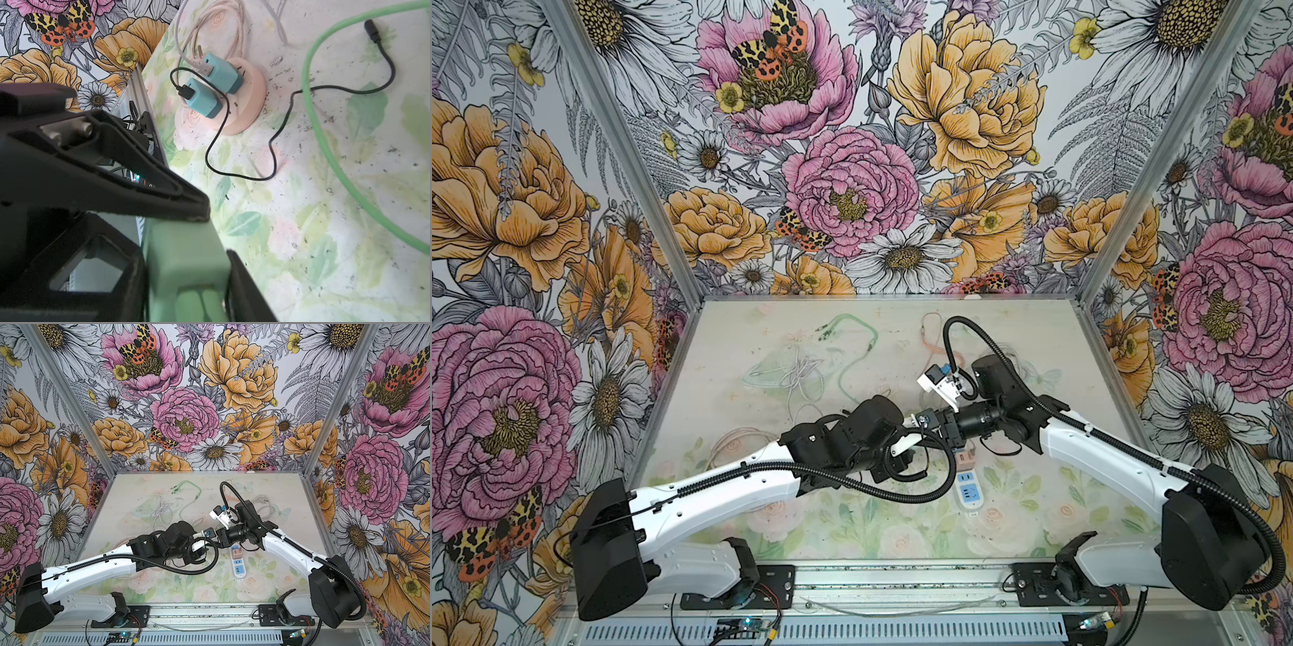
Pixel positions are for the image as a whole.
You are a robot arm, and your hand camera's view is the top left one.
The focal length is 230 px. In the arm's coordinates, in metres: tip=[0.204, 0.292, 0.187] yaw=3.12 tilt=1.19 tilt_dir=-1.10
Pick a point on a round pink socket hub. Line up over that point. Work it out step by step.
Round pink socket hub: pixel (244, 101)
Where the gripper would land: (340, 262)
Error right in the image ≈ -0.050 m
Error up in the image ≈ 0.169 m
Image right, in the arm's axes = (cos(yaw), sin(yaw)) = (cos(3.12), sin(3.12)) = (-1.000, 0.022)
Image up, in the arm's axes = (-sin(yaw), cos(yaw)) = (-0.022, -1.000)
Move = error right · image right + error up · image up = -0.050 · (-1.000, 0.022) + 0.169 · (-0.022, -1.000) = (0.046, -0.170) m
Goal = tip + move = (0.204, 0.292) + (0.046, -0.170) = (0.250, 0.122) m
Distance to move = √(0.046² + (-0.170)²) = 0.176 m
Lined up before moving (within 0.02 m)? 0.176 ≥ 0.02, so no
